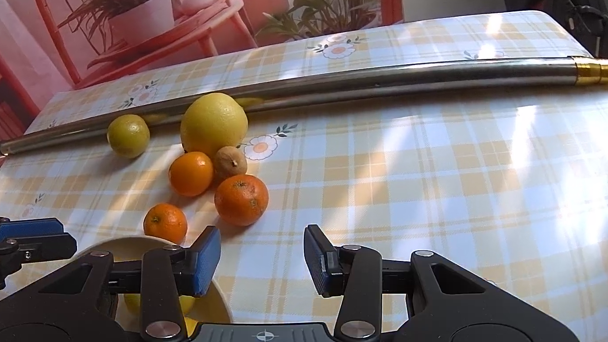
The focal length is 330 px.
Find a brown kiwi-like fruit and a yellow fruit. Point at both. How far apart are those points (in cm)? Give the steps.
Brown kiwi-like fruit: at (230, 162), depth ≈ 26.2 cm
Yellow fruit: at (213, 124), depth ≈ 27.1 cm
Gap across the image ≈ 3.5 cm
Depth gap = 27.1 − 26.2 = 0.9 cm
Distance = √(gap across the image² + depth gap²) = √(3.5² + 0.9²) = 3.6 cm
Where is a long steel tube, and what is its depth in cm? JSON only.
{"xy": [415, 78], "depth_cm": 26.1}
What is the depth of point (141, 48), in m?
0.659
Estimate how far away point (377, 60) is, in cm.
33.1
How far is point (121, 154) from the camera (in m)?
0.325
